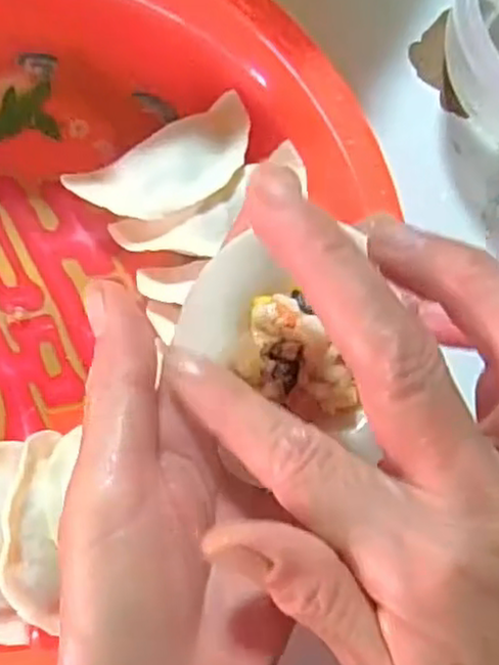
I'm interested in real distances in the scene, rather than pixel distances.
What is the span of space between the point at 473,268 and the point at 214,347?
2.95 inches

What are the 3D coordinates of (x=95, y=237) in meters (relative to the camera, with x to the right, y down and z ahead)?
(-0.061, -0.035, 0.298)

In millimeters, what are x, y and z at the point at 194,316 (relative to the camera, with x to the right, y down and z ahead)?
(-15, -3, 203)

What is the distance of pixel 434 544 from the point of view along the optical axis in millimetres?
153

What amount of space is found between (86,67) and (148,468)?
0.620ft

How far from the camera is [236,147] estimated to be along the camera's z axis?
0.297m

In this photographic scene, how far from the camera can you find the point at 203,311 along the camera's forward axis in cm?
20.3

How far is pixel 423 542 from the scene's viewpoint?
0.504ft

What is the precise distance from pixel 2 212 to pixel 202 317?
5.15 inches

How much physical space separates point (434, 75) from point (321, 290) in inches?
8.05

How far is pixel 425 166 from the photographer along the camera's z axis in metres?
0.325

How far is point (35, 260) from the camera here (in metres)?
0.293

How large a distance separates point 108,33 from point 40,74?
3.1 cm

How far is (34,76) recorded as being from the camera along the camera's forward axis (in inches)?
12.03

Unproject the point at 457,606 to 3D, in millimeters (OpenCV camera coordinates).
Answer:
(48, 63, 152)

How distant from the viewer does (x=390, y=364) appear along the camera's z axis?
153 mm

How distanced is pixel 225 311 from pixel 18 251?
126mm

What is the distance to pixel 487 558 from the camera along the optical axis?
0.504 ft
